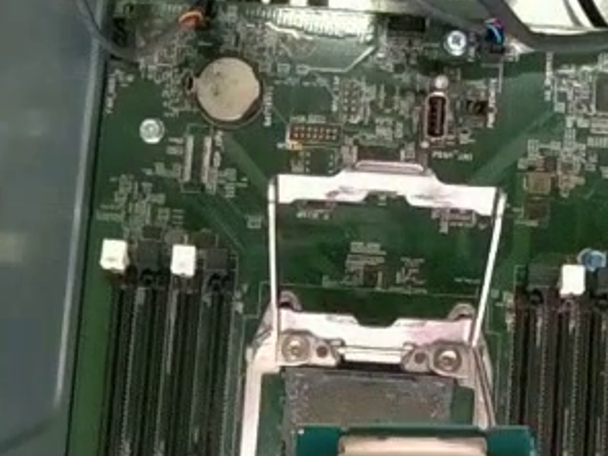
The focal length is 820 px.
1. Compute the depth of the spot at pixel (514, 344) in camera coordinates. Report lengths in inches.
About 9.7 inches.
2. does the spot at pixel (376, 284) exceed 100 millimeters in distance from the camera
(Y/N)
Y.
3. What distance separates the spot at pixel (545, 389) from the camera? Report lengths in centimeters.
About 24.5 centimeters.
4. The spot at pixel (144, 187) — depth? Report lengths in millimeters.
About 259 millimeters.
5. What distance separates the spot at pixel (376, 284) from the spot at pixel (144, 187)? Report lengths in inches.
About 3.1 inches.
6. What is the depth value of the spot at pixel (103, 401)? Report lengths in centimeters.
About 25.3 centimeters.
